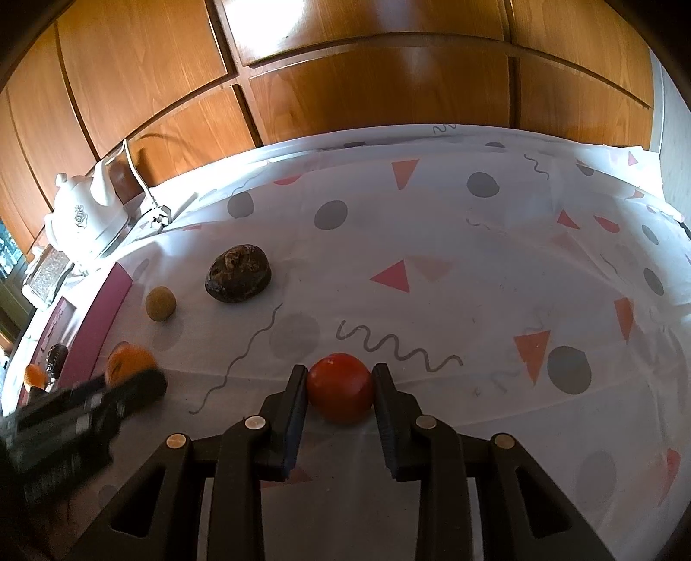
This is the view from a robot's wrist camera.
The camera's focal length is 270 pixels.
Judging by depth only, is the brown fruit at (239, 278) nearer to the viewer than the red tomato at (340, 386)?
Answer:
no
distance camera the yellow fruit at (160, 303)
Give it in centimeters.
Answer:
about 16.7 cm
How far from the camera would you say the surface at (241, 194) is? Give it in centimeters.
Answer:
about 24.3 cm
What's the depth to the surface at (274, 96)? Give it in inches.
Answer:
about 11.2 in
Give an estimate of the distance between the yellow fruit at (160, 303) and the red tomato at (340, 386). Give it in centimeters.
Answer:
about 15.3 cm
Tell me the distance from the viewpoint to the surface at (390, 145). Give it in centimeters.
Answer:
about 30.3 cm
